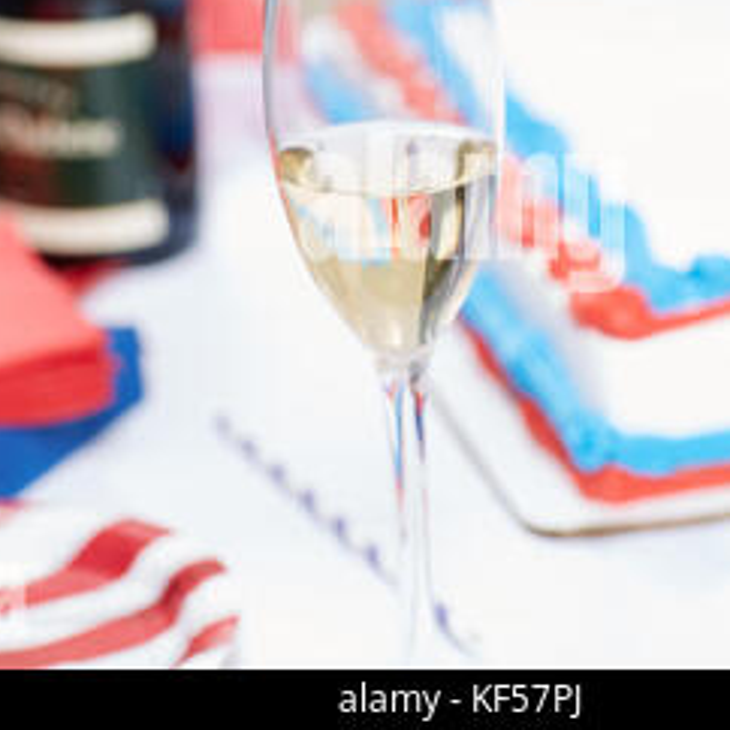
How far would I have to move to get from the spot at (716, 58) to the champagne flute at (384, 134) in a straight line?
a. 67.4 inches
b. 37.3 inches
c. 20.7 inches
d. 11.5 inches
d
Tell me the distance from the viewpoint to the spot at (381, 272).
a. 14.7 inches
b. 10.3 inches
c. 30.4 inches
d. 21.1 inches
c
Which one's further back, the champagne flute or the bottle label at (70, 131)?
a. the champagne flute
b. the bottle label
b
Camera distance of the spot at (716, 58)?
a. 77.4 inches
b. 141.9 inches
c. 42.2 inches
c
Straight-line distance, the bottle label at (70, 131) to the glass stem at (411, 508)?
a. 7.9 inches
b. 11.7 inches
b
What depth does the camera see the glass stem at?
a. 31.9 inches
b. 58.9 inches
c. 108.9 inches
a
Give me the range from the camera to the spot at (728, 511).
a. 35.3 inches
b. 49.6 inches
a
How far does the spot at (339, 565) lie from the point of view of this shot?
a. 55.9 inches
b. 34.8 inches
b
